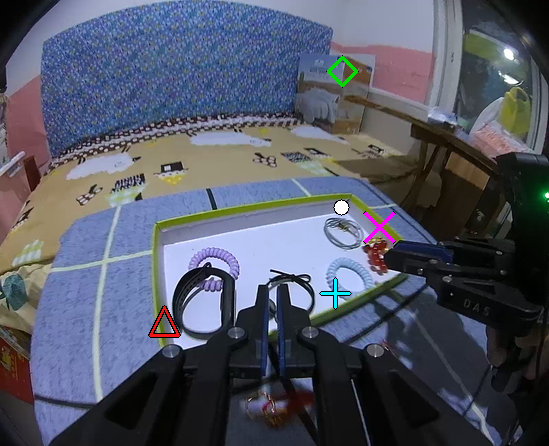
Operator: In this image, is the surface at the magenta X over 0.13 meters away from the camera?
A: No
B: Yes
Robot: B
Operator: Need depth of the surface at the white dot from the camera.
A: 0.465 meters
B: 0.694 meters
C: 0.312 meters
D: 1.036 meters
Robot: C
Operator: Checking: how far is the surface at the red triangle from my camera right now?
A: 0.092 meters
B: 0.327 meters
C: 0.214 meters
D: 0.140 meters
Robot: D
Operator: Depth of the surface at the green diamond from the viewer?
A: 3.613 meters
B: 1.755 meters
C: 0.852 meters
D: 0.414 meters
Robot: C
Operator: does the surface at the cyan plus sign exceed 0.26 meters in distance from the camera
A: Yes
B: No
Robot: B
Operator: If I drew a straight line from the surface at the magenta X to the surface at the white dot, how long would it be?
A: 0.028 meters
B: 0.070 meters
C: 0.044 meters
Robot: B
